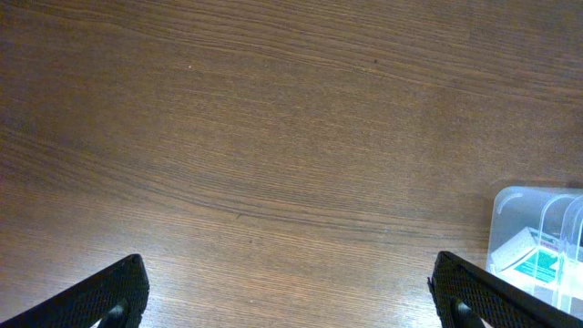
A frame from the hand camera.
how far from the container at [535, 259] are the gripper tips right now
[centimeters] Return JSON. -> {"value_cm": 29.8}
